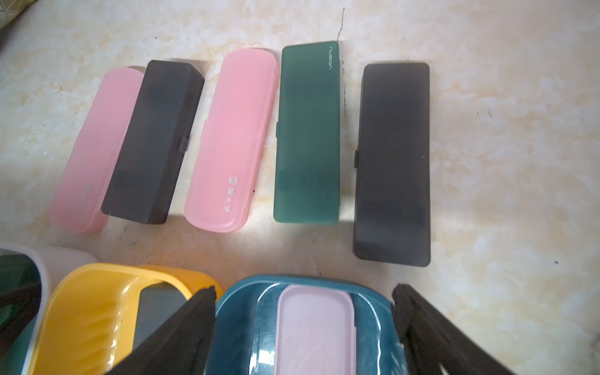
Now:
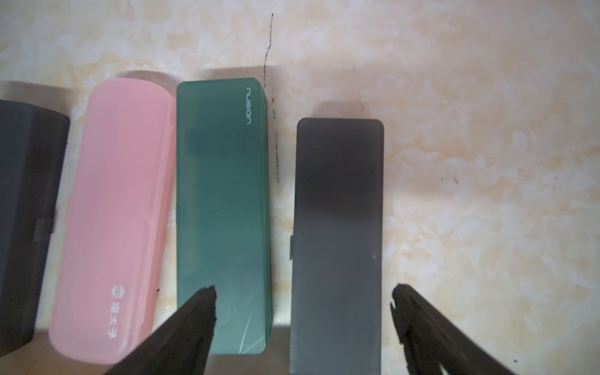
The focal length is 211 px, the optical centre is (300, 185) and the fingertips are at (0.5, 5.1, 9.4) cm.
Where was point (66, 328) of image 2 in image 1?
[195, 206]
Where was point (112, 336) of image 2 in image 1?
[227, 210]
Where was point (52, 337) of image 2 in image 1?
[186, 213]
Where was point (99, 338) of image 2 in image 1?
[217, 212]
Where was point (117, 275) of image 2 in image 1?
[233, 170]
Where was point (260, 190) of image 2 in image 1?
[336, 113]
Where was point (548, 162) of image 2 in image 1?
[575, 99]
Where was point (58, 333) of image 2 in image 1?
[190, 210]
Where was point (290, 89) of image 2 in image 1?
[355, 54]
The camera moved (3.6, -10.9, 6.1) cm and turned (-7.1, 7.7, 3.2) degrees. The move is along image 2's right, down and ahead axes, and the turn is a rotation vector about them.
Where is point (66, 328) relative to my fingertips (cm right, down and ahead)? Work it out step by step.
Match in image 1: (195, 206)
Lens distortion: small
With the camera's turn undone = (195, 206) rotated by (7.1, -7.7, -3.2) degrees = (158, 187)
Disparity in y = 187 - 328 = -141 px
Pixels from centre = 187 - 185 = 2 px
Depth = (focal length × move down - pixels from centre × move ahead) / disparity = (211 × (-10.9) - 2 × 6.1) / (-141) = (-2299.9 - 12.2) / (-141) = -2312.1 / (-141) = 16.4 cm
Right of the camera ≈ -18.3 cm
Down from the camera ≈ 10.5 cm
Offset = (right, down, depth) - fingertips = (-18.3, 10.5, 16.4) - (0.5, 5.1, 9.4) = (-18.8, 5.4, 7.0) cm
Between the fingers? no
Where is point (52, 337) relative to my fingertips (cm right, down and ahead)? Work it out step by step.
Match in image 1: (186, 213)
Lens distortion: small
With the camera's turn undone = (186, 213) rotated by (7.1, -7.7, -3.2) degrees = (149, 196)
Disparity in y = 196 - 337 = -141 px
Pixels from centre = 196 - 185 = 11 px
Depth = (focal length × move down - pixels from centre × move ahead) / disparity = (211 × (-10.9) - 11 × 6.1) / (-141) = (-2299.9 - 67.1) / (-141) = -2367 / (-141) = 16.8 cm
Right of the camera ≈ -19.8 cm
Down from the camera ≈ 11.3 cm
Offset = (right, down, depth) - fingertips = (-19.8, 11.3, 16.8) - (0.5, 5.1, 9.4) = (-20.3, 6.2, 7.4) cm
Between the fingers? no
